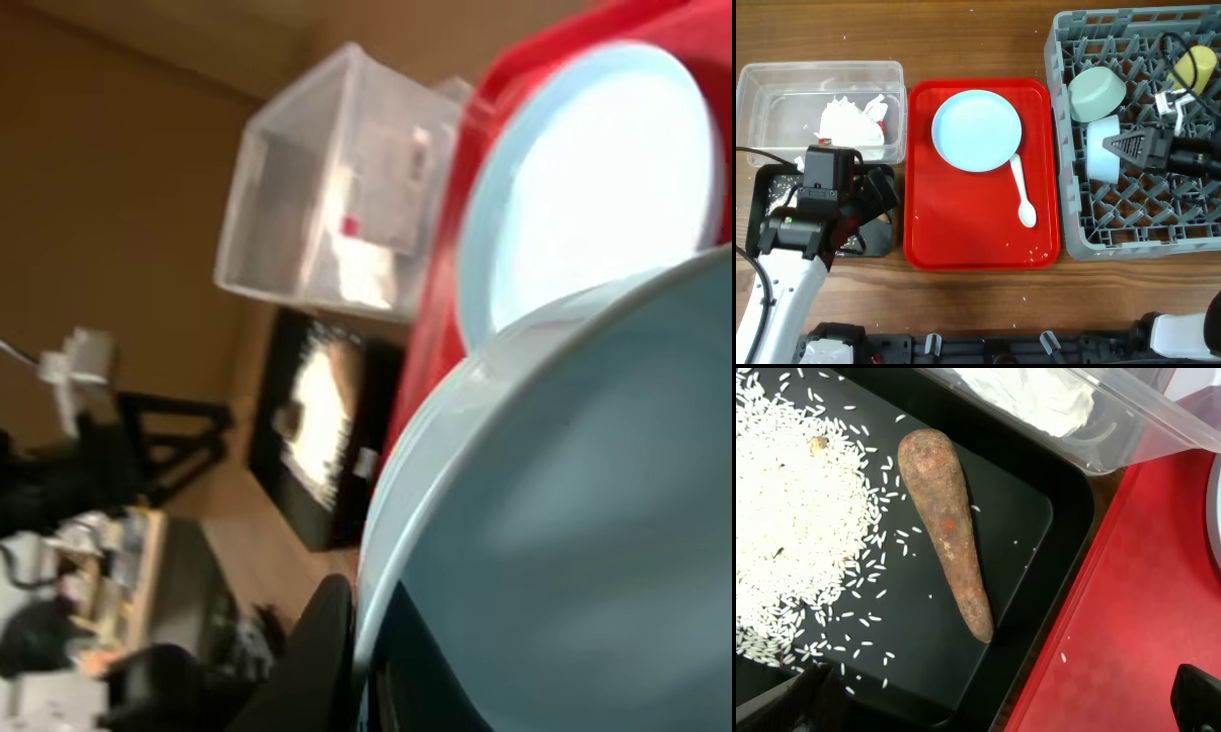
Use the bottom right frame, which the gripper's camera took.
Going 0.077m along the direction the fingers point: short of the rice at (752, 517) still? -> Yep
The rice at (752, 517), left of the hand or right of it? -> left
